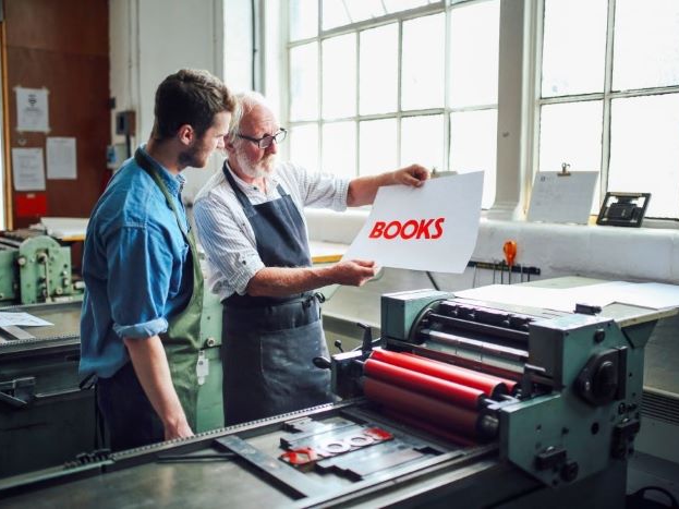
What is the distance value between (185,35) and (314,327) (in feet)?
9.50

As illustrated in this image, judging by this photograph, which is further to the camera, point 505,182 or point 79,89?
point 79,89

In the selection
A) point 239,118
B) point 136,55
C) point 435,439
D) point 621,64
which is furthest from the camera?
point 136,55

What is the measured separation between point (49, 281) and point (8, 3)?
2656 mm

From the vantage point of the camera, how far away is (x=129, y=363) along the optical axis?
1.61 metres

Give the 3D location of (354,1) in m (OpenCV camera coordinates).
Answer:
(0.08, -1.39, 3.88)

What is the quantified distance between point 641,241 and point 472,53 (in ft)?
4.15

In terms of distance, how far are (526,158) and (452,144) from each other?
49 cm

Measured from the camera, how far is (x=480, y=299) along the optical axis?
6.05 feet

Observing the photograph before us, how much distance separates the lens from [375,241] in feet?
6.37

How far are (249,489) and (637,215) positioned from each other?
194 centimetres

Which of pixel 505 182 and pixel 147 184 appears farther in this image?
pixel 505 182

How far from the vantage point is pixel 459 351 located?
5.19 ft

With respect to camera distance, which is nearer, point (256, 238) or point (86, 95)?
point (256, 238)

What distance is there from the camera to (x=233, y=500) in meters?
1.15

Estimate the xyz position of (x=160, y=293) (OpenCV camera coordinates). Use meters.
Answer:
(-0.39, 0.09, 1.53)

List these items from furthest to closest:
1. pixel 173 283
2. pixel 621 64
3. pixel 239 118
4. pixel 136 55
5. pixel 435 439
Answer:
pixel 136 55 > pixel 621 64 > pixel 239 118 > pixel 173 283 > pixel 435 439

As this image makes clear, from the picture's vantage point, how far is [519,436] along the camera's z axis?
128 cm

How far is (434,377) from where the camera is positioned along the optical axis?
1439mm

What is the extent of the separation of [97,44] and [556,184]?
12.0ft

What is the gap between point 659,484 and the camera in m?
2.40

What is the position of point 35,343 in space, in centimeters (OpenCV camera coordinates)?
(-99, 29, 230)

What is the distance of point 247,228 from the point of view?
202cm
